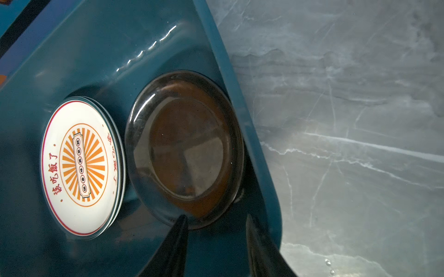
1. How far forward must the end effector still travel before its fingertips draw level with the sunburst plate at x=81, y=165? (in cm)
12.1
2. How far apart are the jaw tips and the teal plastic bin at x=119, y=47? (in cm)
20.6
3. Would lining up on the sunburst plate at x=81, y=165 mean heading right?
No
